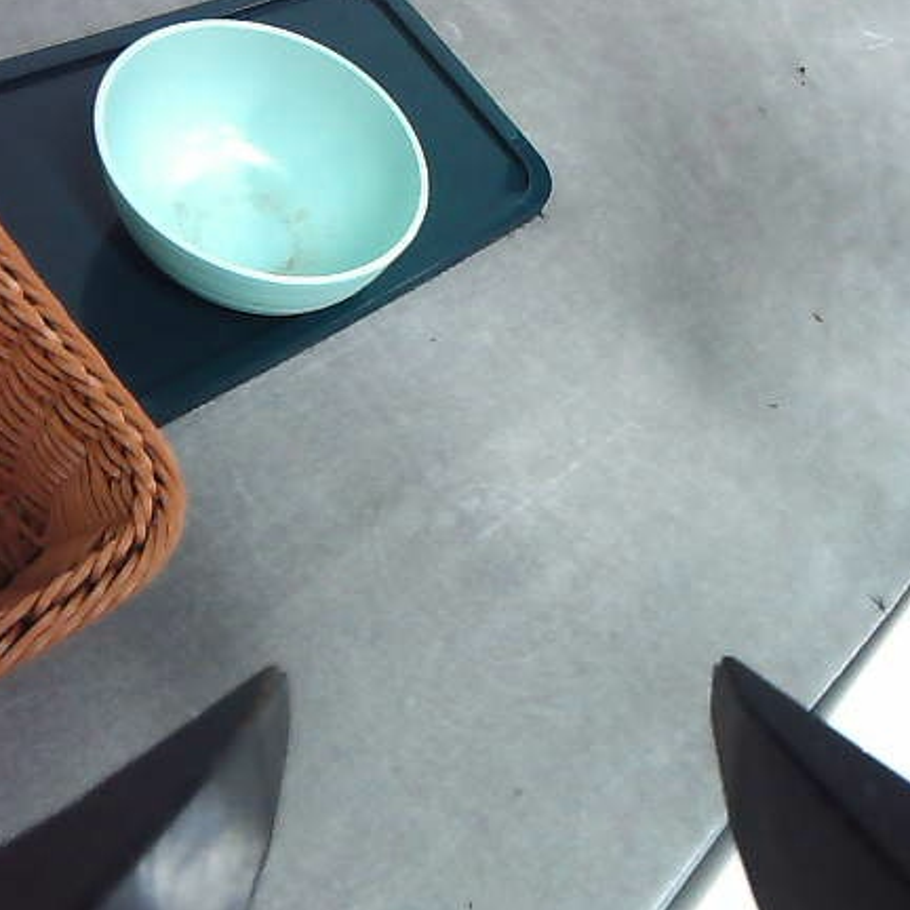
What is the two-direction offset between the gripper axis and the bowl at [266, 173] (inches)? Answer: left 4.1 inches / up 1.7 inches
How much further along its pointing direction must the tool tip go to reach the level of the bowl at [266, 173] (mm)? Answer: roughly 328 millimeters
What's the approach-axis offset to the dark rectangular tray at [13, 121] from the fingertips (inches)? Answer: roughly 11.9 inches
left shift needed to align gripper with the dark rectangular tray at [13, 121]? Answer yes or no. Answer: yes
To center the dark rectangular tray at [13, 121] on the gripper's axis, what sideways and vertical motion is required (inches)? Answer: left 7.8 inches / up 2.5 inches
